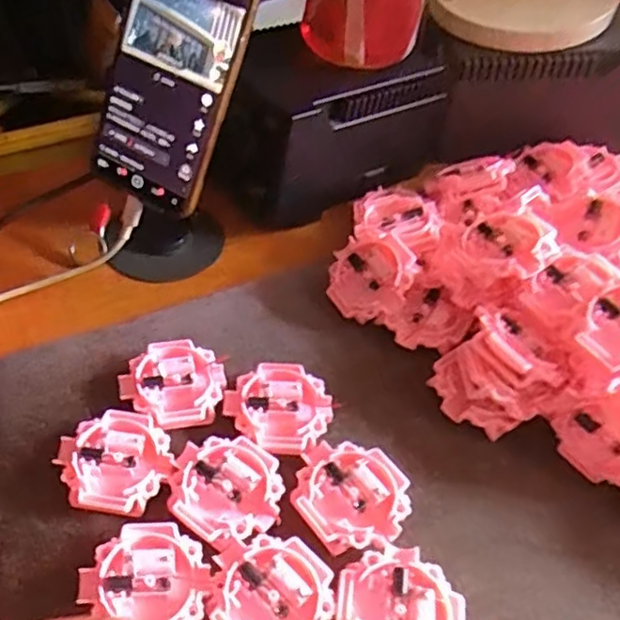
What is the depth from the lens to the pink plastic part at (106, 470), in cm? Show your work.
Opposite edges: (53, 462), (173, 462)
Actual size across the line of sight ≈ 5.9 cm
Size in the image = 173 − 53 = 120 px
Focal length ≈ 640 px
Distance from the camera = focal length × actual size / size in the image = 640 × 5.9 / 120 = 31.5 cm
